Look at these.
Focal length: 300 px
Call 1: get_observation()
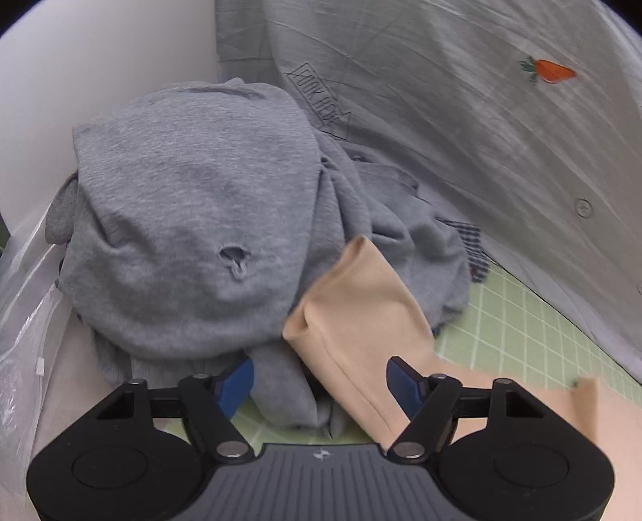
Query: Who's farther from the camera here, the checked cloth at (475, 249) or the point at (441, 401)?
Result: checked cloth at (475, 249)
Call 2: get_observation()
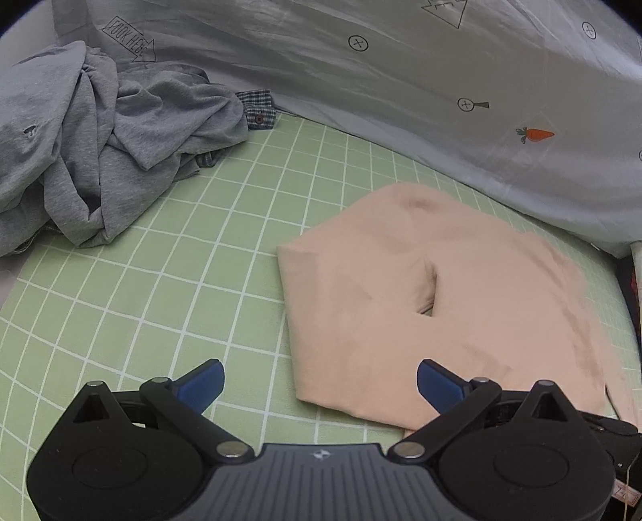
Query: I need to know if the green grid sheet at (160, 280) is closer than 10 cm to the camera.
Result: No
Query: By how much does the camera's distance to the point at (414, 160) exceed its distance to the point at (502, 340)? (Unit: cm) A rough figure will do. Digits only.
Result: 16
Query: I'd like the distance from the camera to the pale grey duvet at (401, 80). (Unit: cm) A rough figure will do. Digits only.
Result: 35
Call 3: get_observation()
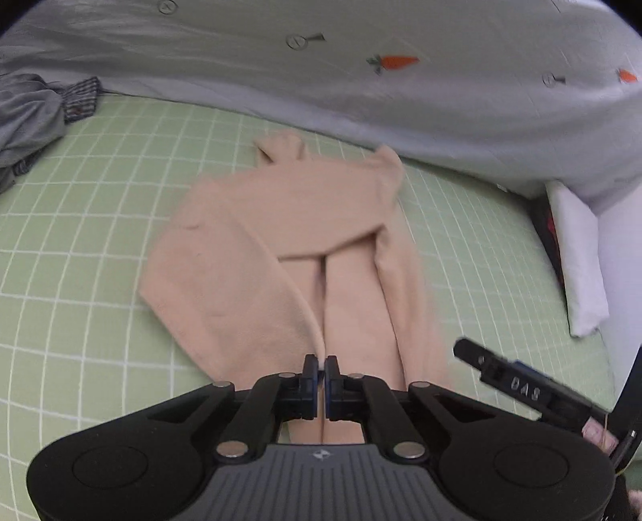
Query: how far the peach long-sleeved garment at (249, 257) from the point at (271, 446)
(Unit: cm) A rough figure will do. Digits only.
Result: 18
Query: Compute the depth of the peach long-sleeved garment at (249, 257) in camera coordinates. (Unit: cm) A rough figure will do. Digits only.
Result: 23
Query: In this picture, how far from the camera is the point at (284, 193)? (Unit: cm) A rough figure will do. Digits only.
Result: 30
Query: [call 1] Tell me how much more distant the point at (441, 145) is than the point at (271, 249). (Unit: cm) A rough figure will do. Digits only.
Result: 18
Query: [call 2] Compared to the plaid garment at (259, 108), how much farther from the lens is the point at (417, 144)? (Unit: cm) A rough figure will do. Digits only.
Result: 6
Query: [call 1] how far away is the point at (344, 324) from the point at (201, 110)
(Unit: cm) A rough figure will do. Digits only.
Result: 17
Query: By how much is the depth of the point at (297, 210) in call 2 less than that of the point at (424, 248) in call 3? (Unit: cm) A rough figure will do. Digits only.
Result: 5
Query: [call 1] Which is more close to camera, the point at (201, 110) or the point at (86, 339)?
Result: point at (201, 110)
